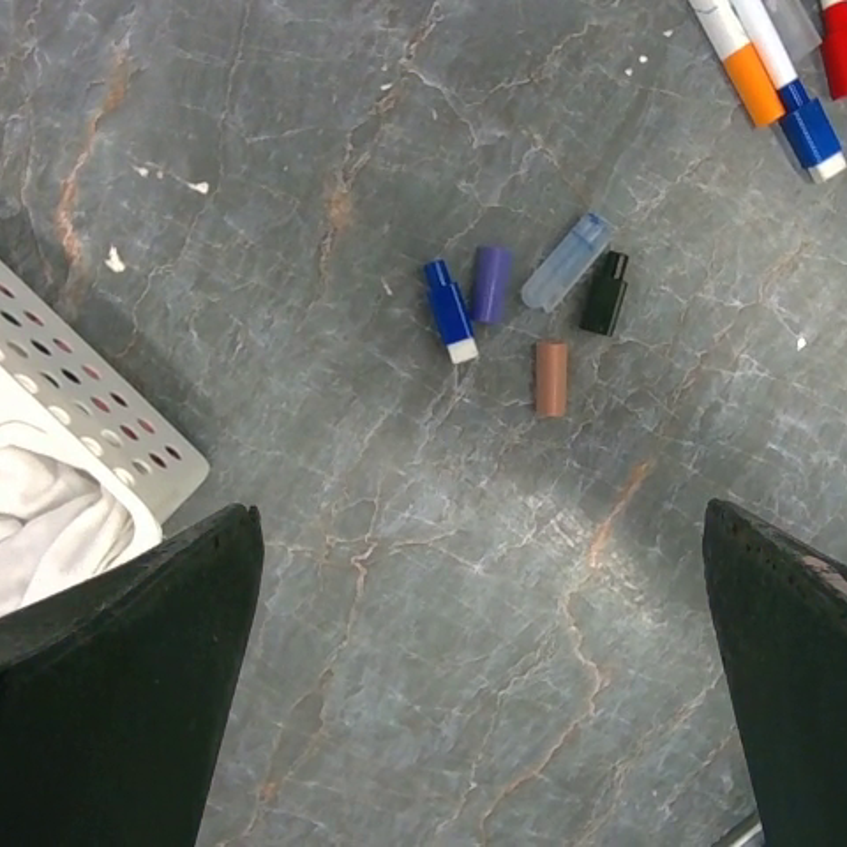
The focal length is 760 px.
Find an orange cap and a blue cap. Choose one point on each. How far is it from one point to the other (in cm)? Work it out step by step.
Orange cap: at (743, 62), depth ≈ 29.1 cm
Blue cap: at (447, 309), depth ≈ 30.7 cm
Offset across the image ≈ 14.8 cm
Depth offset = 30.7 - 29.1 = 1.6 cm
Total distance = √(offset across the image² + depth offset²) = √(14.8² + 1.6²) = 14.9 cm
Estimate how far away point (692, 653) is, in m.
0.346
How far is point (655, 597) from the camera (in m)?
0.341
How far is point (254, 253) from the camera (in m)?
0.314
